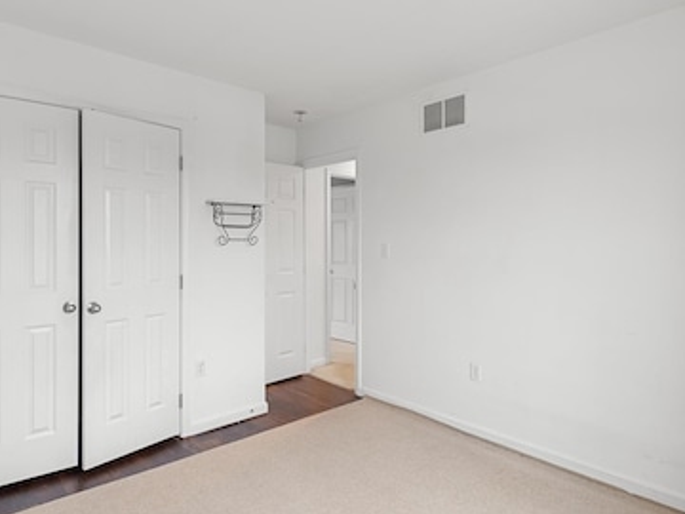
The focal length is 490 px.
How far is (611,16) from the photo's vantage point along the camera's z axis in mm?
2554

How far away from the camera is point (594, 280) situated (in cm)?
278

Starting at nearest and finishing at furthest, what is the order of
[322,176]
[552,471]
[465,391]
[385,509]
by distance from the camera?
[385,509] → [552,471] → [465,391] → [322,176]

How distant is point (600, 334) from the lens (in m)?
2.76

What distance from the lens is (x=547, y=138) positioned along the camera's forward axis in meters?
2.98

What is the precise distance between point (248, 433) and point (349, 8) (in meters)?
2.76

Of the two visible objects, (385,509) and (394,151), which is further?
(394,151)

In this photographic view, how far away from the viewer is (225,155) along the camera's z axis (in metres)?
3.56

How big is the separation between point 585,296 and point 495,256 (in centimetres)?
62

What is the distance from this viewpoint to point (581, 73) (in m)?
2.82

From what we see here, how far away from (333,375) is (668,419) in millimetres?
2950

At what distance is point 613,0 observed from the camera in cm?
239

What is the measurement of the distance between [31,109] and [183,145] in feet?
2.96

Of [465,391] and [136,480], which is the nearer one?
[136,480]

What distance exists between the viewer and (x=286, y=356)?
473 cm

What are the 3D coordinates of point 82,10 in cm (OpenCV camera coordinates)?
(-131, -124, 243)

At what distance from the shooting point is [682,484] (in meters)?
2.46

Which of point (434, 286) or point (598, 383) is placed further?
point (434, 286)

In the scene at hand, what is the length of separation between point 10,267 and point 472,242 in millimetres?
2798

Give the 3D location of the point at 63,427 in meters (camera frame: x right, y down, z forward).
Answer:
(-1.60, 0.98, 2.77)

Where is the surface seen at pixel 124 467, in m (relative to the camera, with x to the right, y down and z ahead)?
(-1.31, 1.26, 2.90)

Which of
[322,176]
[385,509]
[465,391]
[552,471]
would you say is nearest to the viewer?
[385,509]

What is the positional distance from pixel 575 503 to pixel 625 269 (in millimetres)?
1255
